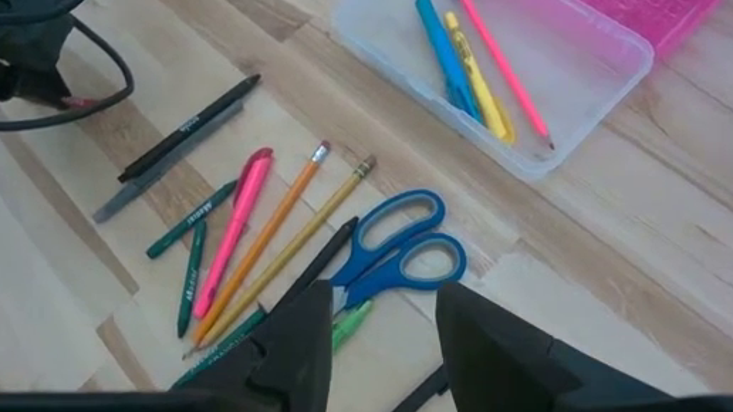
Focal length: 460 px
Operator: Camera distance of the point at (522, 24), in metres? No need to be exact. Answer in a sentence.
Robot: The z-distance from the camera to the point at (522, 24) is 0.39 metres.
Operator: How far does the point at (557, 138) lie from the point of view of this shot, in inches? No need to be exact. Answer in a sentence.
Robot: The estimated depth of the point at (557, 138) from the camera is 14 inches.
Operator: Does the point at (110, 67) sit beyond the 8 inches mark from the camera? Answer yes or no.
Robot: Yes.
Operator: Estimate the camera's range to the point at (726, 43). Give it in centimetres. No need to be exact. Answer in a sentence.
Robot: From the lens, the point at (726, 43) is about 38 centimetres away.
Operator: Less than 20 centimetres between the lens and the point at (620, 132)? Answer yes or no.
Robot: No.
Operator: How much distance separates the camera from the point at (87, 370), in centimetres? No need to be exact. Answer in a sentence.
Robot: The depth of the point at (87, 370) is 31 centimetres.
